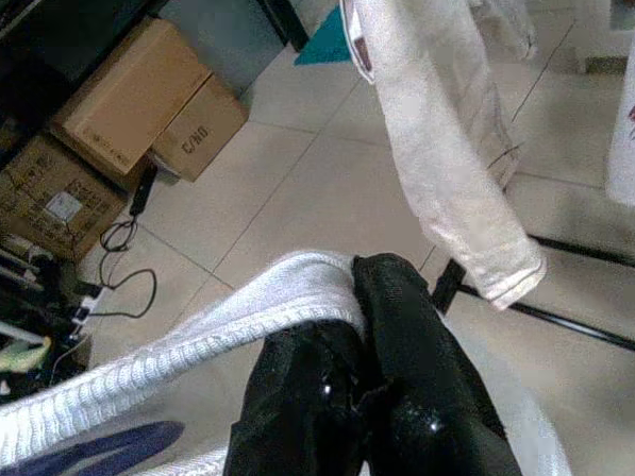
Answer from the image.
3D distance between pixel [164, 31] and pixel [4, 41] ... 38.5 centimeters
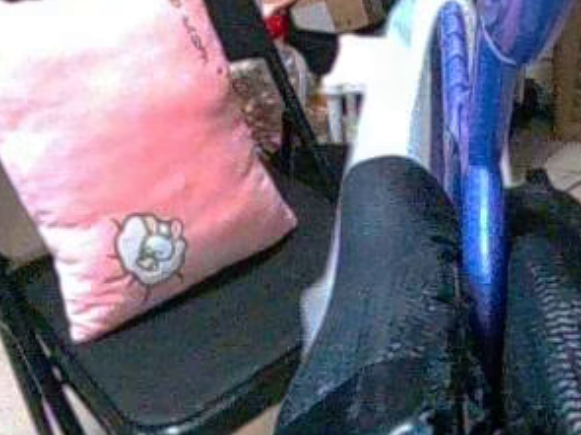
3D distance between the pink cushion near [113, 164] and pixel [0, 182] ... 12.6 centimeters
